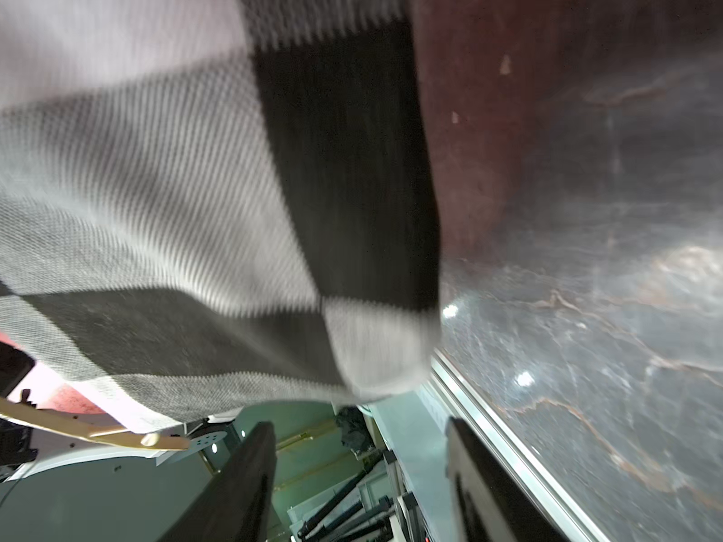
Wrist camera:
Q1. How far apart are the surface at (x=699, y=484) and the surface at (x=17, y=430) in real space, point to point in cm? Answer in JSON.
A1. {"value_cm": 59.3}

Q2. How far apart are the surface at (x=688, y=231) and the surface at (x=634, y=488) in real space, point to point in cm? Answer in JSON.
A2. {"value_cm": 12.5}

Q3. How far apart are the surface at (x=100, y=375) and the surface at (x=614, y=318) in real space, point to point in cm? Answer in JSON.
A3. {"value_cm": 26.4}

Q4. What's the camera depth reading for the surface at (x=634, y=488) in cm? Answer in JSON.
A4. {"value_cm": 15.4}

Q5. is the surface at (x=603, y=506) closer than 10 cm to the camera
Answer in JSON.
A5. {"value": false}

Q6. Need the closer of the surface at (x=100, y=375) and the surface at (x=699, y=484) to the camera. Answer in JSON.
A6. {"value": "surface at (x=699, y=484)"}

